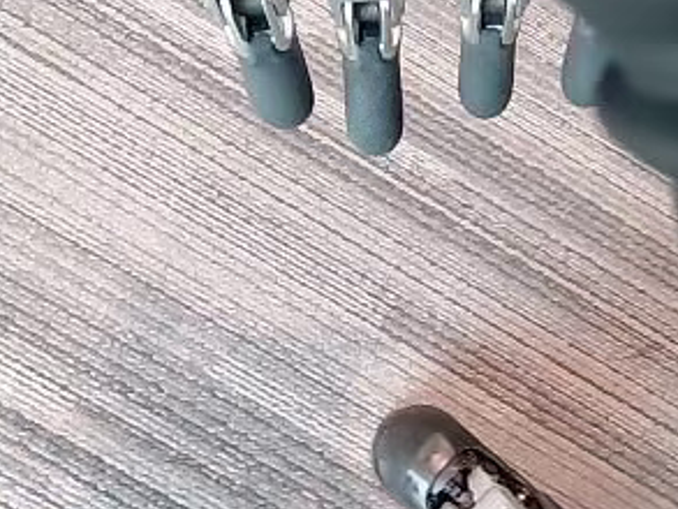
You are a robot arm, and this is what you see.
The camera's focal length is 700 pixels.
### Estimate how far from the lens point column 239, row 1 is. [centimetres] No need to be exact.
Estimated at 14 centimetres.

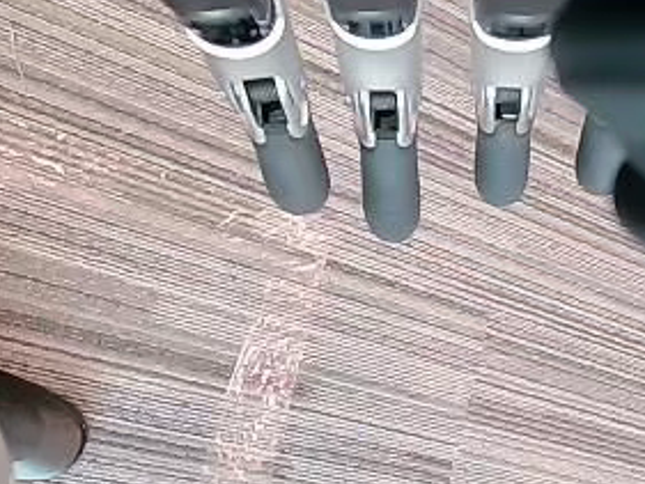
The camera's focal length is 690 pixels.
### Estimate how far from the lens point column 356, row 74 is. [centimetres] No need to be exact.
Estimated at 15 centimetres.

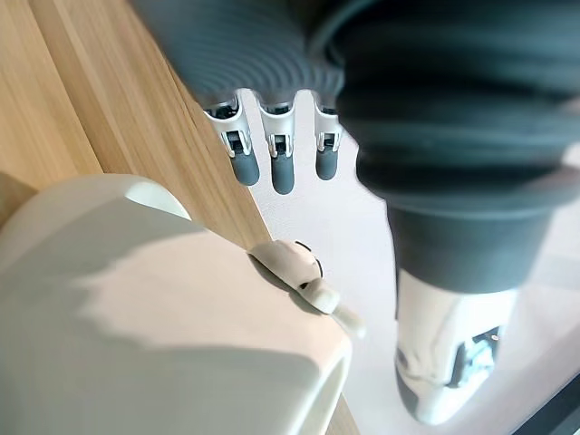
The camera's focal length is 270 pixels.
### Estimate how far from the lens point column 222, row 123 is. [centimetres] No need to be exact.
Estimated at 12 centimetres.

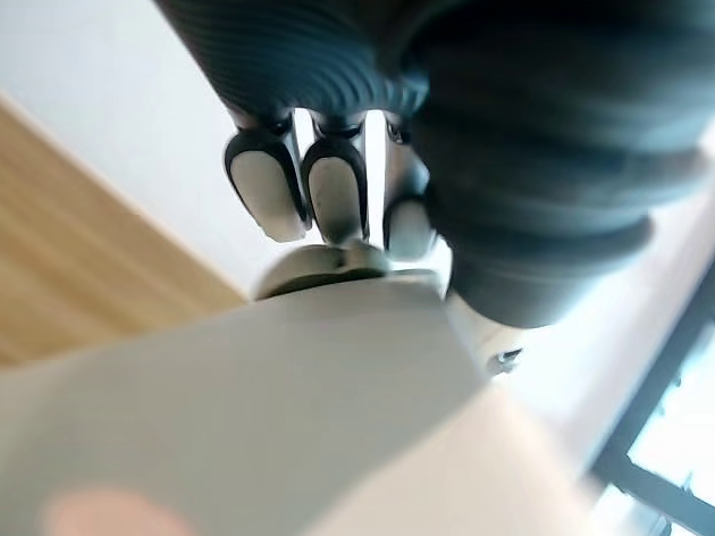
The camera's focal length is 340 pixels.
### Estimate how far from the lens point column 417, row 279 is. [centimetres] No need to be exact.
Estimated at 10 centimetres.

